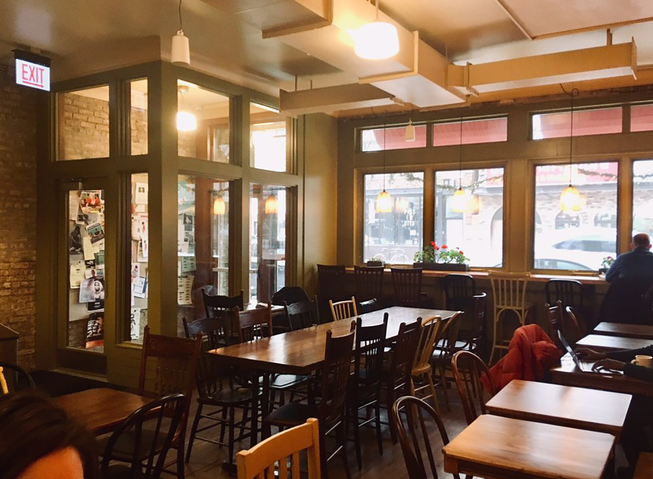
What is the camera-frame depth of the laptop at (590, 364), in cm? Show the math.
Edge pixels: (554, 330), (621, 374)
Physical span across the line of sight ≈ 46.0 cm
Apparent span = √((621 - 554)² + (374 - 330)²) = 80 px
Focal length ≈ 580 px
Distance = focal length · physical span / apparent span = 580 · 46.0 / 80 = 333.5 cm
